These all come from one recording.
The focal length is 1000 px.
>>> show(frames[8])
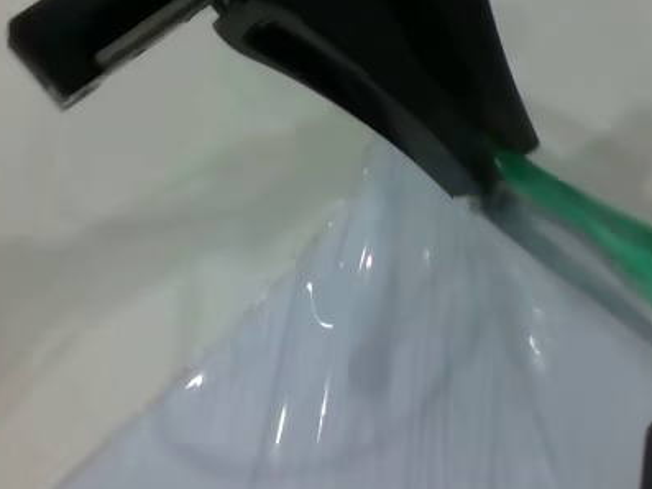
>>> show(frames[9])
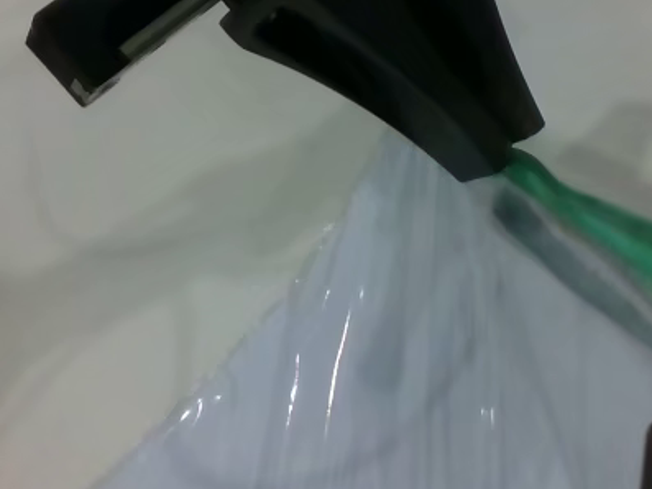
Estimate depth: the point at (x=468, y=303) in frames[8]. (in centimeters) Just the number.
34.7
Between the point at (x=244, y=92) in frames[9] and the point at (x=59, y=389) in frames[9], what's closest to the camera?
point at (x=59, y=389) in frames[9]
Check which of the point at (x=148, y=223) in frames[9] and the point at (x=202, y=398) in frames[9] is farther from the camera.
point at (x=148, y=223) in frames[9]
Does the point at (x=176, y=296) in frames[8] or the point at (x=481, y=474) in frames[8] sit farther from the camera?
point at (x=176, y=296) in frames[8]
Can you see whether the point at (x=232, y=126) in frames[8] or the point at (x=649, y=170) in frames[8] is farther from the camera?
point at (x=232, y=126) in frames[8]
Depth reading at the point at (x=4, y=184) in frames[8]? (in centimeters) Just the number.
53.8
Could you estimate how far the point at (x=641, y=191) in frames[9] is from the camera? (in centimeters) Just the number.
35.4
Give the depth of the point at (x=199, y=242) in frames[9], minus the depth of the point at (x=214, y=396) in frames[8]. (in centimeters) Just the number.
6.7
